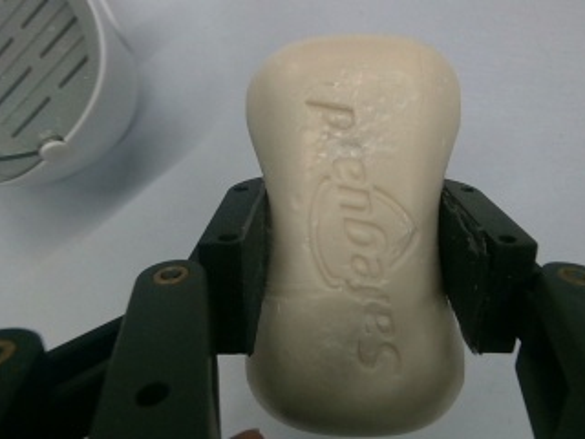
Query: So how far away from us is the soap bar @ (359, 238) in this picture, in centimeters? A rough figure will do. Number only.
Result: 8
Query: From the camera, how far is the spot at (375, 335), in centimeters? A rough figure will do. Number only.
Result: 8
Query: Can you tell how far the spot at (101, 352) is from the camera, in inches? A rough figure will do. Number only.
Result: 3
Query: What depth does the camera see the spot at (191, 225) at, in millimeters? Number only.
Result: 189
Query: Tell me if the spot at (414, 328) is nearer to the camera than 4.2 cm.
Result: no
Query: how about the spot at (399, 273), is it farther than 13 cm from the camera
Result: no
